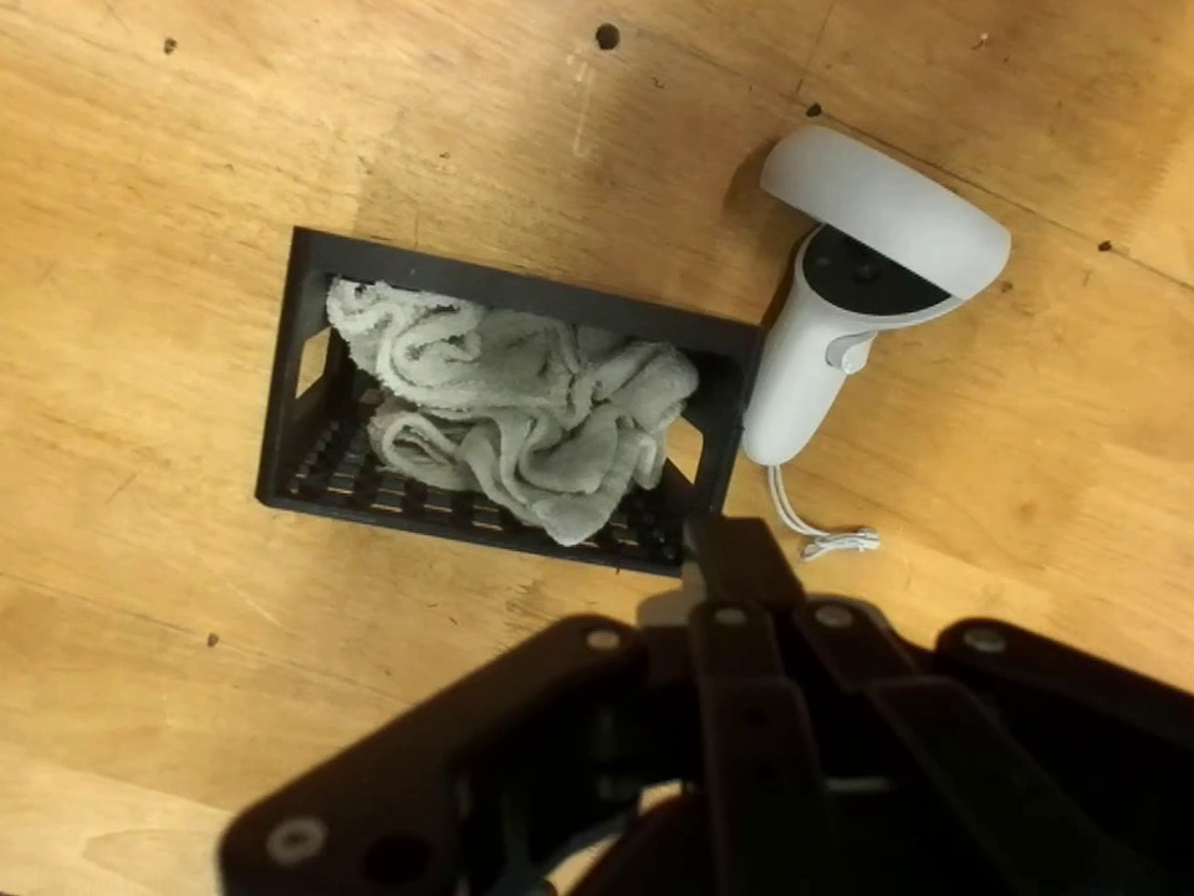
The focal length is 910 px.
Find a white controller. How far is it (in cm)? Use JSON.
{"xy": [906, 250], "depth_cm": 30.3}
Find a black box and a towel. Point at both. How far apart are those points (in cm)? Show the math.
Black box: pixel (326, 477), depth: about 28.2 cm
Towel: pixel (530, 408), depth: about 30.0 cm
Offset in the image plane: about 6.6 cm
Depth offset = 30.0 - 28.2 = 1.8 cm
Straight-line distance = sqrt(offset in the image plane^2 + depth offset^2) = sqrt(6.6^2 + 1.8^2) = 6.8 cm
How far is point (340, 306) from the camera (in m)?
0.287
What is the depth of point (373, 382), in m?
0.372
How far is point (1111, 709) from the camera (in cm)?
10.5
